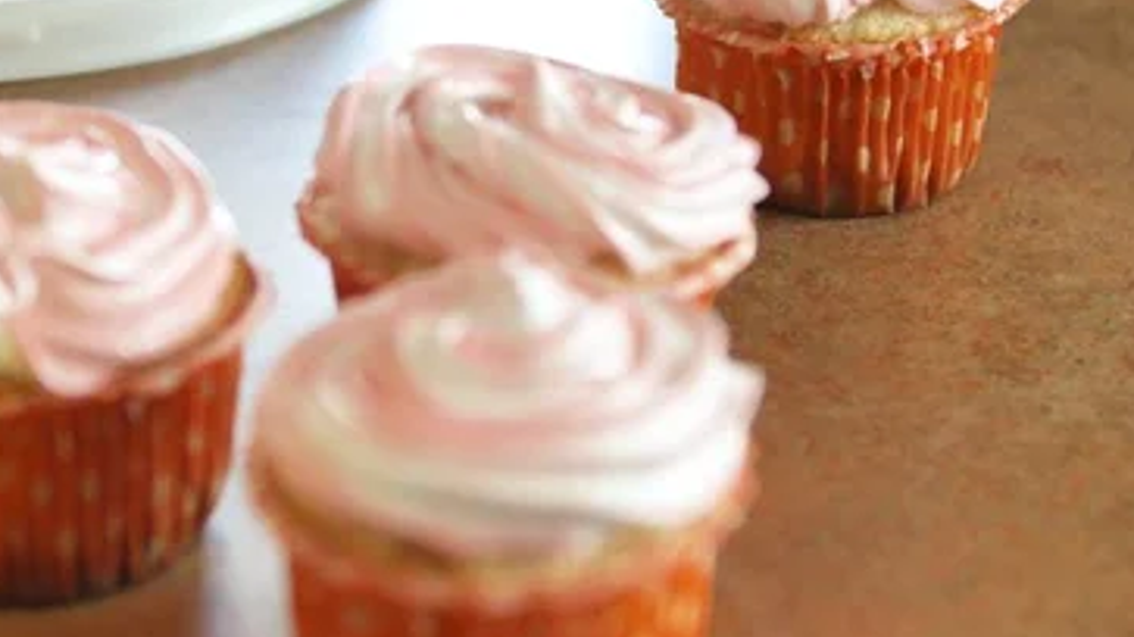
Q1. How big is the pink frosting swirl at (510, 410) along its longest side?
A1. Around 6.8 cm

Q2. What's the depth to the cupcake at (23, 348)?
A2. Around 52.7 cm

